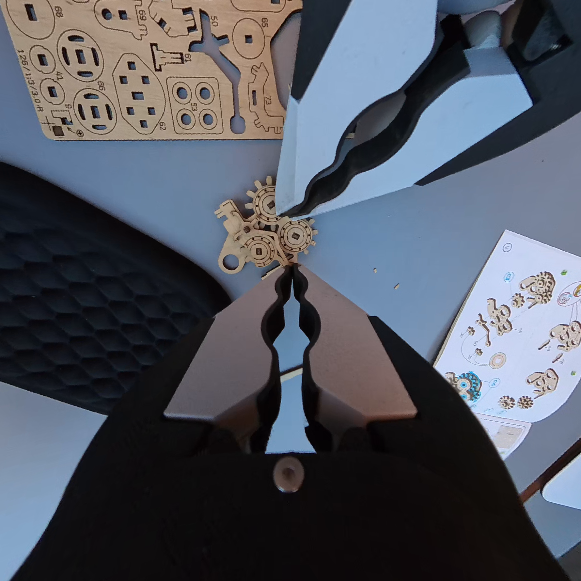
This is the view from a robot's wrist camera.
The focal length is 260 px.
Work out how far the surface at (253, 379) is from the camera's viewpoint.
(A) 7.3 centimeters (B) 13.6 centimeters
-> A
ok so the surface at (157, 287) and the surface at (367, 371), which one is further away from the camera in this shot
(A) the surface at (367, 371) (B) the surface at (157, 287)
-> B
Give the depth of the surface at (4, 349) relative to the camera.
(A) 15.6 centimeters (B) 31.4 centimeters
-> A
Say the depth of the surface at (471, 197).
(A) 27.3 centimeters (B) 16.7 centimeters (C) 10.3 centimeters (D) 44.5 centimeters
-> B
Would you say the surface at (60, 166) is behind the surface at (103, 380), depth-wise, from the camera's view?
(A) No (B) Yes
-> A
